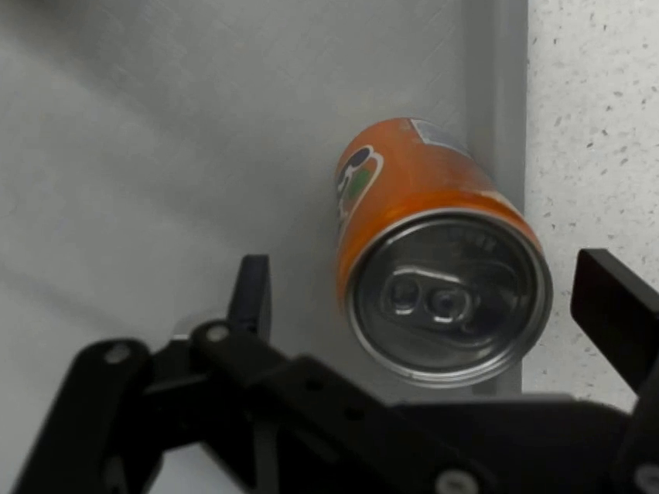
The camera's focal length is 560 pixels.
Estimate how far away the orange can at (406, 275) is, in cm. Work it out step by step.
Actual size ≈ 5.3 cm
Edges: (351, 326), (499, 193)
Apparent size = √((499 - 351)² + (326 - 193)²) = 199 px
Distance = focal length × actual size / apparent size = 560 × 5.3 / 199 = 14.9 cm
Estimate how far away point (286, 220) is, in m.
0.25
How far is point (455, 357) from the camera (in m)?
0.15
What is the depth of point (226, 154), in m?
0.24
